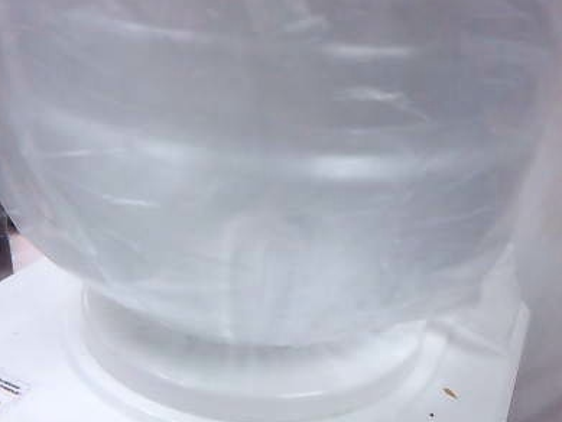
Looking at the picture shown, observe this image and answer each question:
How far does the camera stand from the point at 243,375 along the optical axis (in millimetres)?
304

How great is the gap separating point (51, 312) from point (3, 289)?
3.7 cm

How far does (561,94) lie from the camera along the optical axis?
394 millimetres

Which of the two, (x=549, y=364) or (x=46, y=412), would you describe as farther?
(x=549, y=364)

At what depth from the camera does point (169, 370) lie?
0.296 metres

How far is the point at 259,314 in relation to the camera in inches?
10.74

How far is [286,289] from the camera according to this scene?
0.884 ft

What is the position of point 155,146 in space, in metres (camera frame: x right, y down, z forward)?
(-0.046, -0.023, 0.240)

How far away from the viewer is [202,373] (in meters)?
0.298

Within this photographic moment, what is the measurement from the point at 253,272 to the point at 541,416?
321mm

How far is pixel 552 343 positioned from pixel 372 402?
0.199 meters

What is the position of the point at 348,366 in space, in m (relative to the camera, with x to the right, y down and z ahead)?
(0.035, 0.080, 0.336)

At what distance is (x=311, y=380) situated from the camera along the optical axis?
0.321 m

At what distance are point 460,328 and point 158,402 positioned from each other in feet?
0.609

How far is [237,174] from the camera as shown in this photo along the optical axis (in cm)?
24.5

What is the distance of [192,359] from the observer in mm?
302

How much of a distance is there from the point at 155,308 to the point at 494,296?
248mm

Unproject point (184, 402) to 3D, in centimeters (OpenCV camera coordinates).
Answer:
(-4.4, 8.8, 29.5)

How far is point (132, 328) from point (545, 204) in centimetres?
26.9
